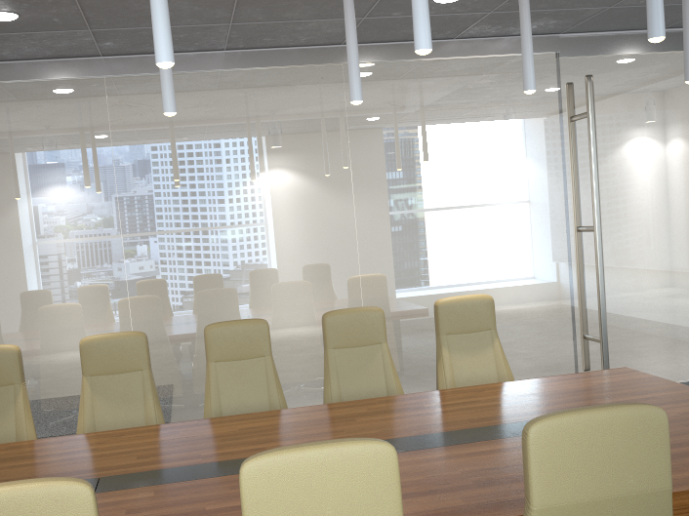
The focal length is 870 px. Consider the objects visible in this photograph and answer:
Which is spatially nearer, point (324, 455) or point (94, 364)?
point (324, 455)

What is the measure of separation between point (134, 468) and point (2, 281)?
11.7 feet

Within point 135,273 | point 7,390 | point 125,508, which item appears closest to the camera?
point 125,508

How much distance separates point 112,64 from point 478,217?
3403mm

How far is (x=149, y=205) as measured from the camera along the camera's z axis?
24.0 feet

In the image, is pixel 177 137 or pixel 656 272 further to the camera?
pixel 656 272

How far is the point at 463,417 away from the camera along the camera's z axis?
4.60 meters

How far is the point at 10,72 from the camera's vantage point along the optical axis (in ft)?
23.1

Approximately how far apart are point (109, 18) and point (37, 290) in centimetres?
242

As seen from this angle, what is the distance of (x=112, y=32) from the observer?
639 cm

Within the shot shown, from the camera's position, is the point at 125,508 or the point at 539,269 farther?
the point at 539,269

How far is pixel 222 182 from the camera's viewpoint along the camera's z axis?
7413 mm

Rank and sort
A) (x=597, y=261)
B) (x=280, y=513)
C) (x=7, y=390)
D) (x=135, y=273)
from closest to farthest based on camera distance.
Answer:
(x=280, y=513) < (x=7, y=390) < (x=135, y=273) < (x=597, y=261)

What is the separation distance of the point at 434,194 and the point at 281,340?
6.18ft

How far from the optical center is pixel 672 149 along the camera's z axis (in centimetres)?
821

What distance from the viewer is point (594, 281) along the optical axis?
8.10m

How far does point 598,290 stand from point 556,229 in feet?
2.20

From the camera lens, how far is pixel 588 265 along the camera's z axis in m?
8.08

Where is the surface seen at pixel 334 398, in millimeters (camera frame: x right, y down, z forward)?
(-68, 934, 5713)

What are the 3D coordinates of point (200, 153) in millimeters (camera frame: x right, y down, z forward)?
(-1217, -880, 7372)

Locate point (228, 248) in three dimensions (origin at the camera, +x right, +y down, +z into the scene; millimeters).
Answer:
(-991, -82, 7434)

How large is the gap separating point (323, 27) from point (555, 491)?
5104mm

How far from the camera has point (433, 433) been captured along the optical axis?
433cm
